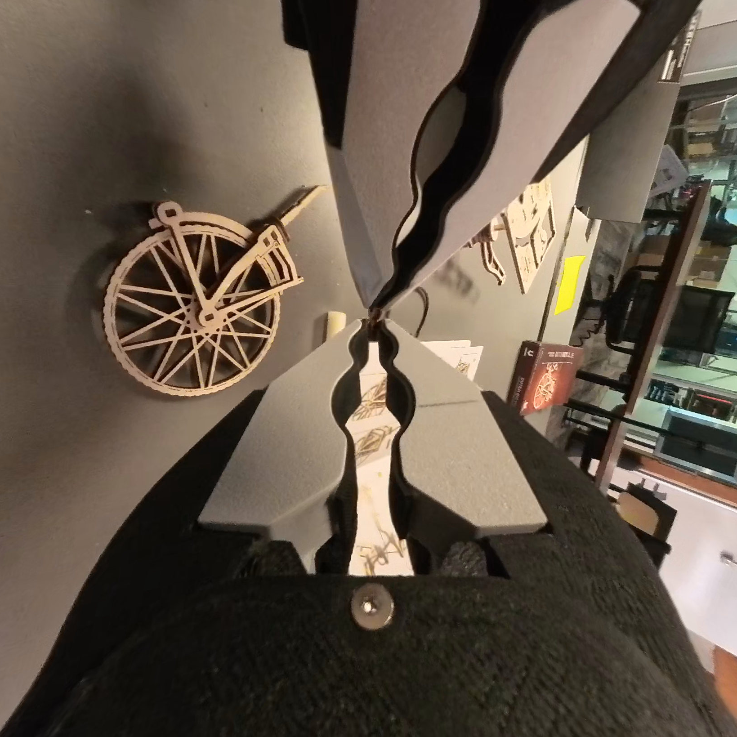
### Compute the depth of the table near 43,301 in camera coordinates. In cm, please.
11.1 centimeters

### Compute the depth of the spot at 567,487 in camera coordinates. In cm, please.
7.1 centimeters

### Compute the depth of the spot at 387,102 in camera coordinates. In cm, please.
7.8 centimeters

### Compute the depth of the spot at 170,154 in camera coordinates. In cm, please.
12.3 centimeters

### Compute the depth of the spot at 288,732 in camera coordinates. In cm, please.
4.2 centimeters

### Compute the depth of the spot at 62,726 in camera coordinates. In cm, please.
4.3 centimeters

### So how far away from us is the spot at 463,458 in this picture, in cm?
7.7 centimeters

